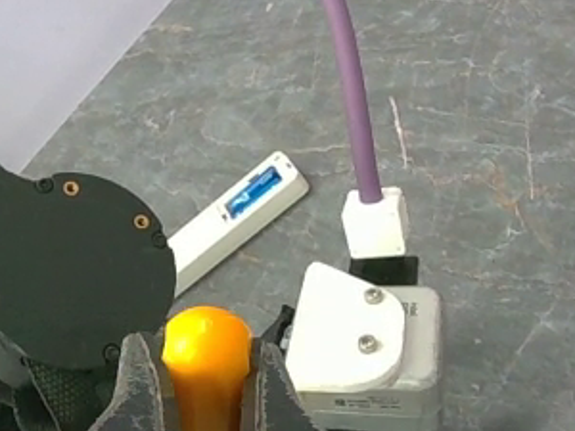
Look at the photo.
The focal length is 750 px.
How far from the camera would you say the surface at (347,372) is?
Roughly 21.4 cm.

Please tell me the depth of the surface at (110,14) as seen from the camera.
Roughly 83.2 cm.

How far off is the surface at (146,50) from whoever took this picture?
Roughly 76.1 cm.

